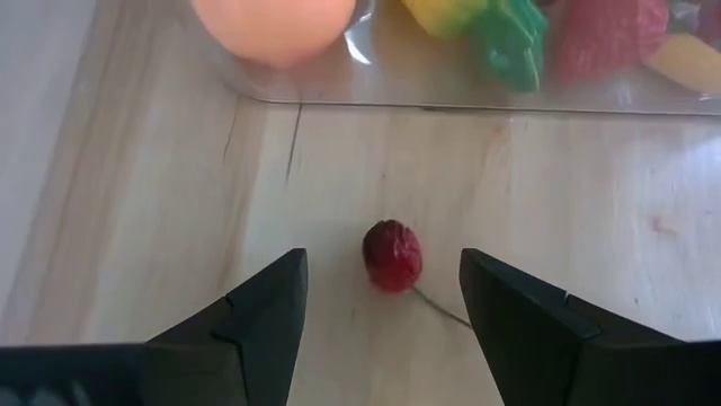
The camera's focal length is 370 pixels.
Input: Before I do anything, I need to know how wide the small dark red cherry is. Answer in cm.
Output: 1.8 cm
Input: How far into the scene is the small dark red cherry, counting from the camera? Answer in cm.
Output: 10.5 cm
